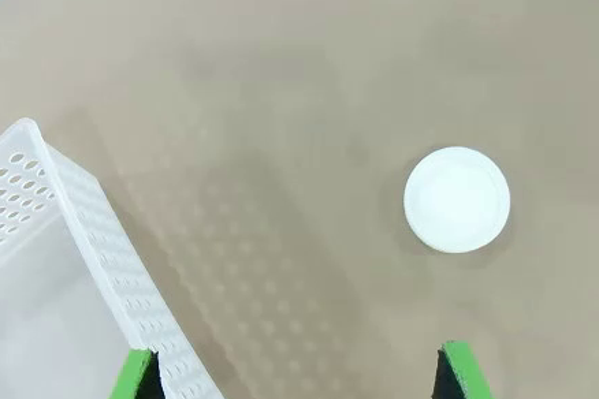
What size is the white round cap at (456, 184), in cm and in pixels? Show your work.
Real size: about 5.4 cm
Edge pixels: (456, 146), (456, 252)
Size in pixels = 252 - 146 = 106 px
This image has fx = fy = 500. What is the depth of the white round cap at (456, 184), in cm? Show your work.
Depth = focal length * real size / size in pixels = 500 * 5.4 / 106 = 25.5 cm
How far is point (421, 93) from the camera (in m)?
0.258
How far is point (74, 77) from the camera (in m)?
0.281
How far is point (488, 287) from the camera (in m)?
0.242
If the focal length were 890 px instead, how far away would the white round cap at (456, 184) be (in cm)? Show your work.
Depth = focal length * real size / size in pixels = 890 * 5.4 / 106 = 45.3 cm
